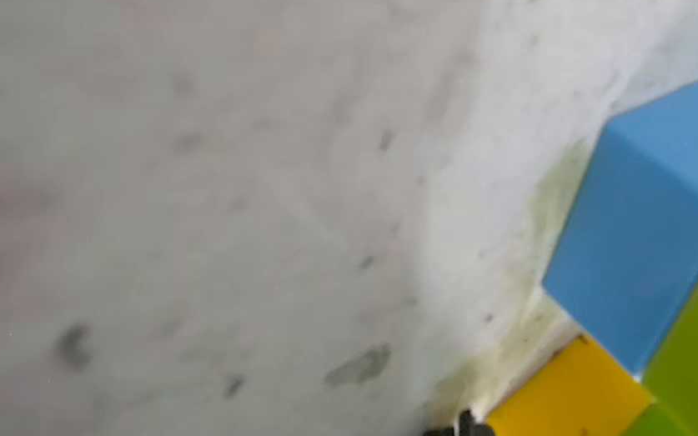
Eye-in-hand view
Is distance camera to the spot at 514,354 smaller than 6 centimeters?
No

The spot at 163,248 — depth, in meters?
0.041 meters or so.

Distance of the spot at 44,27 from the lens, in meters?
Close to 0.029 meters.

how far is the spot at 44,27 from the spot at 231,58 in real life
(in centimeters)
About 0.9 centimeters apart.

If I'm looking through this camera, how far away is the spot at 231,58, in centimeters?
3.5 centimeters or so.

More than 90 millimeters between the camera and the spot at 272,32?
No

